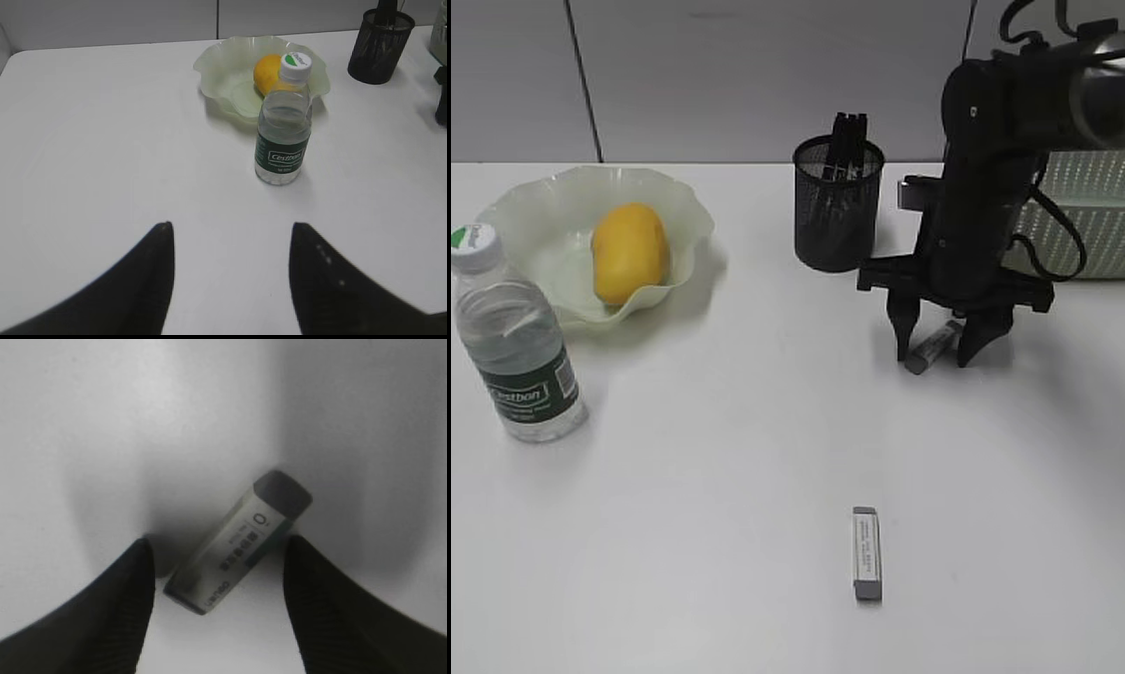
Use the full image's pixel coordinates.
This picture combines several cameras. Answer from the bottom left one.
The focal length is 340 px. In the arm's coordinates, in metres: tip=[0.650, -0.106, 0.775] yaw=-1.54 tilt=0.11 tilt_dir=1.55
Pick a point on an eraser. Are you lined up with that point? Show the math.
Eraser: at (239, 550)
Where the gripper would land: (222, 565)
Error right in the picture ≈ 0.006 m
Error up in the picture ≈ 0.009 m
Picture right, in the arm's axes = (cos(yaw), sin(yaw)) = (cos(-1.54), sin(-1.54)) = (0.031, -1.000)
Picture up, in the arm's axes = (-sin(yaw), cos(yaw)) = (1.000, 0.031)
Move = error right × picture right + error up × picture up = 0.006 × (0.031, -1.000) + 0.009 × (1.000, 0.031) = (0.009, -0.006) m
Goal = tip + move = (0.650, -0.106) + (0.009, -0.006) = (0.659, -0.112) m
Distance to move = √(0.009² + (-0.006)²) = 0.011 m
Lined up (within 0.02 m)? 0.011 < 0.02, so yes
